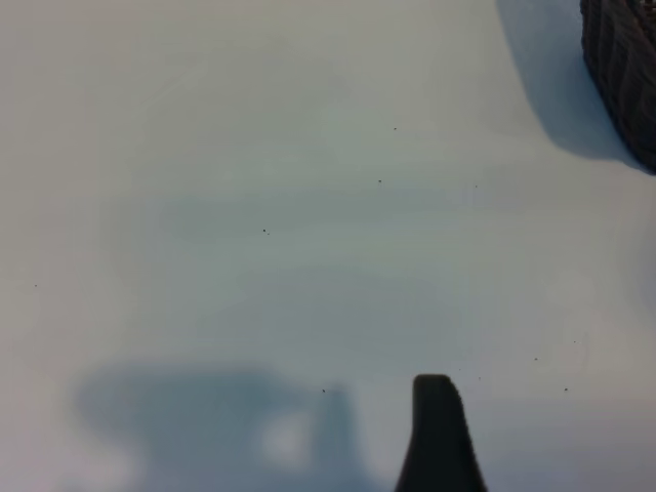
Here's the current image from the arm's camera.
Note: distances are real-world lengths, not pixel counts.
The spot at x=17, y=40 and the spot at x=117, y=246 are 21.0 centimeters apart.
Seen from the camera, the spot at x=479, y=309 lies at a depth of 29.3 centimeters.
From where the picture was taken, the spot at x=561, y=464 is about 25.4 centimeters away.
For the spot at x=117, y=246 versus the spot at x=17, y=40, closer to the camera is the spot at x=117, y=246.
The distance from the spot at x=479, y=309 to the spot at x=561, y=464 is 8.3 centimeters.
From where the picture was taken, the spot at x=414, y=40 is about 39.8 centimeters away.
